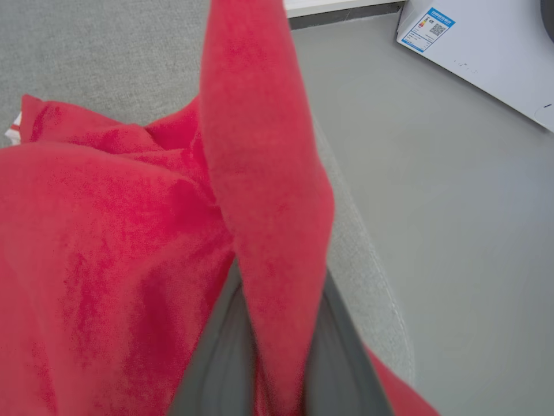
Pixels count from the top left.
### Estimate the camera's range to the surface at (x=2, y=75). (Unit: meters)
I'd say 0.17 m.

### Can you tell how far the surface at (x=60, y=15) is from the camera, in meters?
0.19 m from the camera.

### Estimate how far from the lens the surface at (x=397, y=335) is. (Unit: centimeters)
About 21 cm from the camera.

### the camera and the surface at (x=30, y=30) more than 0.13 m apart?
yes

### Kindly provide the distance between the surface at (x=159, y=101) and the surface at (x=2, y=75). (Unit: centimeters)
Approximately 10 cm.

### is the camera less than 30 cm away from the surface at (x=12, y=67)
yes

